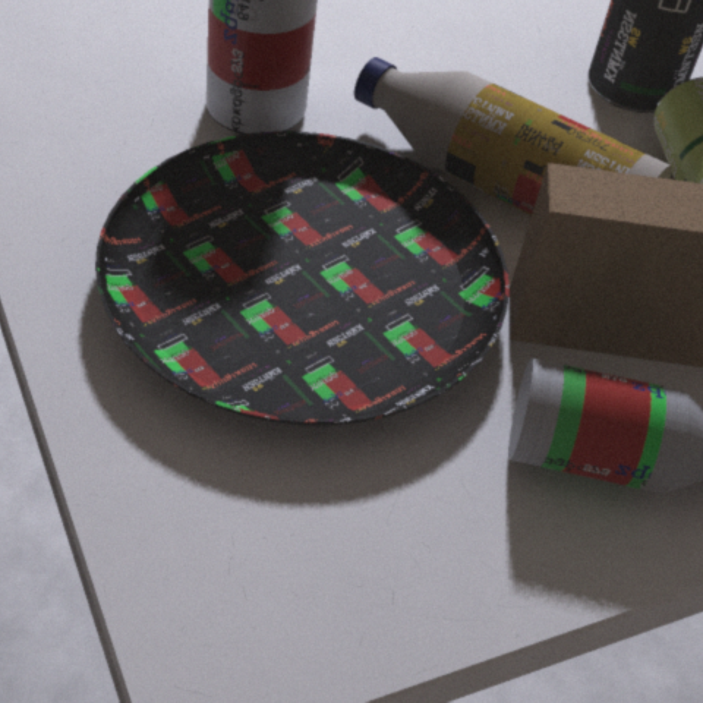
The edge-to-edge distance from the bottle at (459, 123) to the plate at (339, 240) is 0.011 meters.
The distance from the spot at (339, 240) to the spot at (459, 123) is 0.101 meters.
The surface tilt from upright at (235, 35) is 0°.
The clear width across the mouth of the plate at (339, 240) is 0.224 meters.
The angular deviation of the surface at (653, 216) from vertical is 90°.
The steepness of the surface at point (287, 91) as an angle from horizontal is 90°.
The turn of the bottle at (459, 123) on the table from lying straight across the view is 35°.
